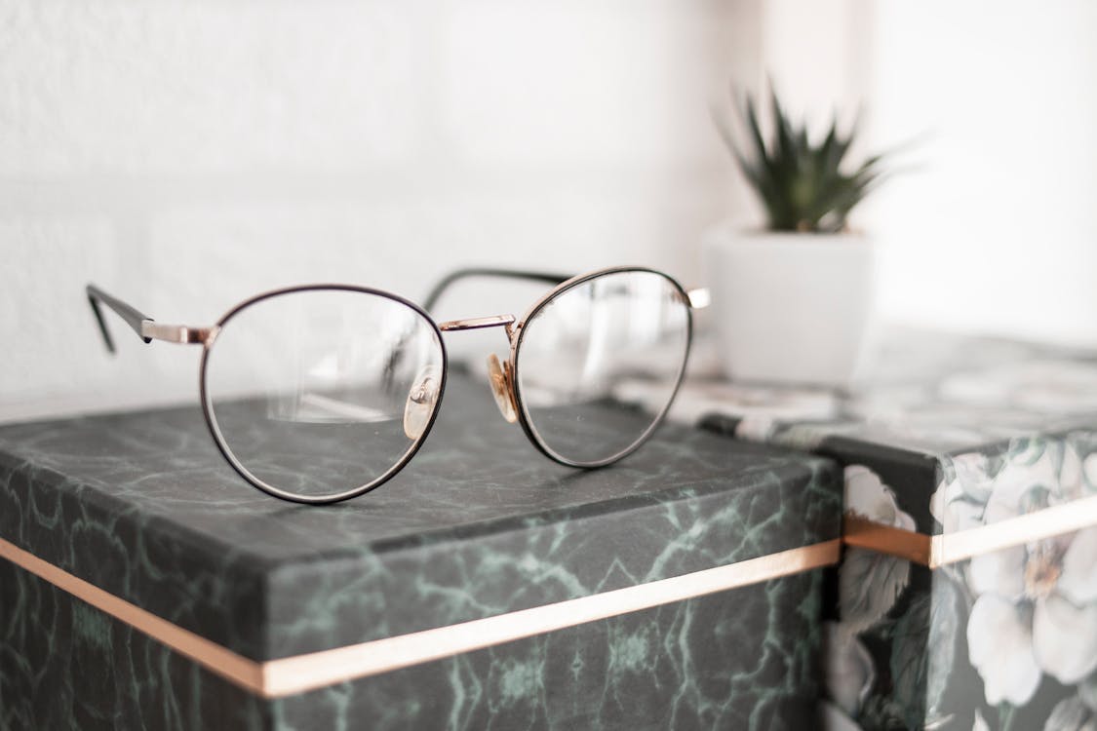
**Distance of the gold trim strip at (531, 623) from the lens? Tell me briefly.**
I'd estimate 0.365 m.

**The gold eyeglass frame at (498, 371) and the gold trim strip at (531, 623): distance? Tell me briefly.**
Looks like 0.063 m.

**Which is at less depth: the left eyeglass lens at (322, 388) or the surface at (263, 145)? Tell me briefly.**
The left eyeglass lens at (322, 388).

**Now find how far the left eyeglass lens at (322, 388) is from the dark rim of lens at (345, 492). Tell me briefly.**
~0.042 m

**I want the one farther from the camera, the surface at (607, 37) or the gold eyeglass frame. Tell me briefly.**
I'd go with the surface at (607, 37).

**Next, the distance between the surface at (669, 298) and the eyeglasses at (389, 372). Tell me briefly.**
The distance is about 0.079 m.

